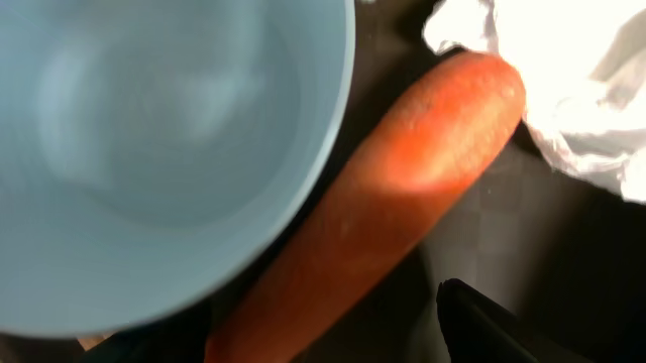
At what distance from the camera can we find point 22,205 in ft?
0.32

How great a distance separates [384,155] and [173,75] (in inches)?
3.19

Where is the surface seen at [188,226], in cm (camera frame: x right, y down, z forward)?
(-4.5, 1.4, 10.7)

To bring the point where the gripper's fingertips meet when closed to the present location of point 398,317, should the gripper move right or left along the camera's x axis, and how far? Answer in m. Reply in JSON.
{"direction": "right", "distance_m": 0.024}

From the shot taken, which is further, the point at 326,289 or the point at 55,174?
the point at 55,174

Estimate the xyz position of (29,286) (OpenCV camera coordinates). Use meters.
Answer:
(-0.070, 0.025, 0.077)

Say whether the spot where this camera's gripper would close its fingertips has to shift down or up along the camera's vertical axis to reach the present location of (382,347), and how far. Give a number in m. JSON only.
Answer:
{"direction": "down", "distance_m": 0.019}

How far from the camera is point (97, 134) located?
0.11 metres

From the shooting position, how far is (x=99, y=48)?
0.379 ft

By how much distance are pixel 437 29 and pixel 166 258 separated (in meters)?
0.10

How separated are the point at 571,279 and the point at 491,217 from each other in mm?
31

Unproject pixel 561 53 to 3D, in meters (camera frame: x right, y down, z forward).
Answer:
(0.065, -0.036, 0.090)

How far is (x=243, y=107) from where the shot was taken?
0.11 meters

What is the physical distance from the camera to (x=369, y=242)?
0.08m

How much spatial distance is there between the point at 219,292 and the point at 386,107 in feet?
0.27

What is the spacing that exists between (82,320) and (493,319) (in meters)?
0.09

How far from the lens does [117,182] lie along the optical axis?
113 mm

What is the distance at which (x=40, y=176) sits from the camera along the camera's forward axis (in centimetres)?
10.7

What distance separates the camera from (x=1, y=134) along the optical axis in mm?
102

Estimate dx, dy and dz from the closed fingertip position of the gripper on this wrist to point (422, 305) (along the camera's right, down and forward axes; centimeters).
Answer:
(3.2, 0.5, 0.9)

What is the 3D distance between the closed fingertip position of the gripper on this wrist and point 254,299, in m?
0.02

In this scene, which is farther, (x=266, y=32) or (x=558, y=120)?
(x=266, y=32)

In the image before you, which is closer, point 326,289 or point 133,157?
point 326,289

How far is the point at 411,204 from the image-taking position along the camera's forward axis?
0.268ft

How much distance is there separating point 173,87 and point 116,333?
0.08m
